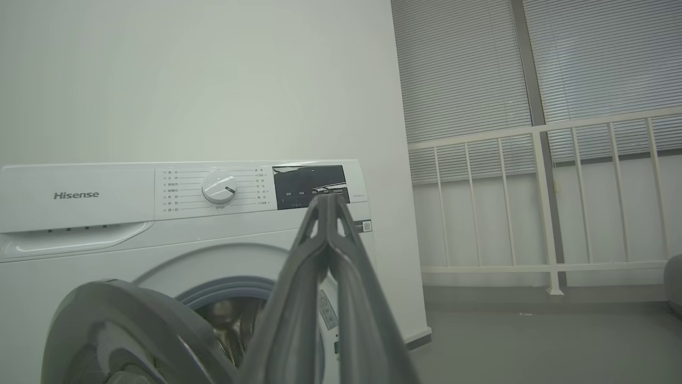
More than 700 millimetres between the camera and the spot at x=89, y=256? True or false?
False.
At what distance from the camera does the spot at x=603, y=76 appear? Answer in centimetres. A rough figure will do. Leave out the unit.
124
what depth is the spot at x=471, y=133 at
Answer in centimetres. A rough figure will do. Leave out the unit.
152
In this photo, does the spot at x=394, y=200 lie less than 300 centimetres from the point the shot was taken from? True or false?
True.
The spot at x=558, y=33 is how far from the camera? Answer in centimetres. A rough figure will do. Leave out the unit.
131
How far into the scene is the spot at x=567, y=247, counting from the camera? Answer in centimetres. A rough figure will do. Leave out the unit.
134
